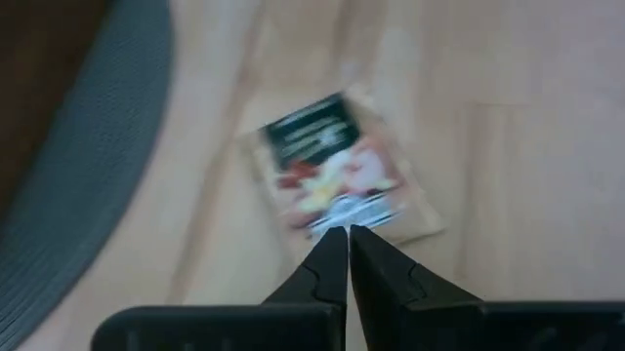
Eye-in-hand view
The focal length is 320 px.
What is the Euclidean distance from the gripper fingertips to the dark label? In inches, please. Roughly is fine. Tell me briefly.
The dark label lies roughly 2 inches from the fingertips.

